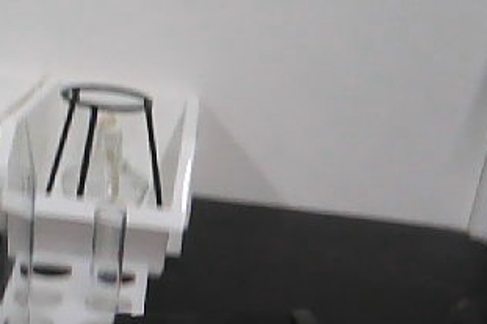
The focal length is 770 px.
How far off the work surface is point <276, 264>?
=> 0.000 m
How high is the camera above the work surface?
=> 0.282 m
